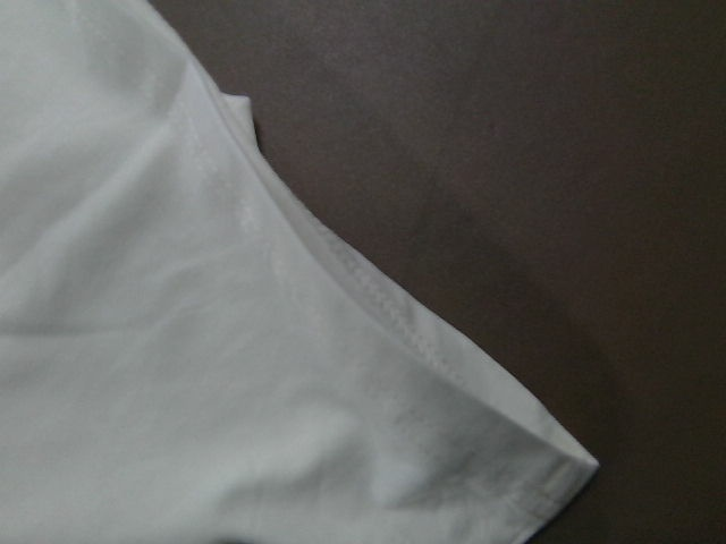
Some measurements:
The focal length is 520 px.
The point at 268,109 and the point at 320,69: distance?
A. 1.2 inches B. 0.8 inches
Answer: B. 0.8 inches
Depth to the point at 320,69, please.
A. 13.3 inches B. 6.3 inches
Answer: B. 6.3 inches
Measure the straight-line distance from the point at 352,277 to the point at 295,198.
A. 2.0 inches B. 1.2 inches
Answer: B. 1.2 inches
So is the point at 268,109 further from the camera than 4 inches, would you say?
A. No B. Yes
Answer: B. Yes
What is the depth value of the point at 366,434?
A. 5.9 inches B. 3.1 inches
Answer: A. 5.9 inches
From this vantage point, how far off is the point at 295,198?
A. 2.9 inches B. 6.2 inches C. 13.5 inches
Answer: B. 6.2 inches
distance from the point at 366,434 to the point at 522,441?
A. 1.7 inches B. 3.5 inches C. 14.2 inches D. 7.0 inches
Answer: A. 1.7 inches
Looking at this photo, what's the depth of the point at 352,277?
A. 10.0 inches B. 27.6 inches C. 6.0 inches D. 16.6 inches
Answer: C. 6.0 inches
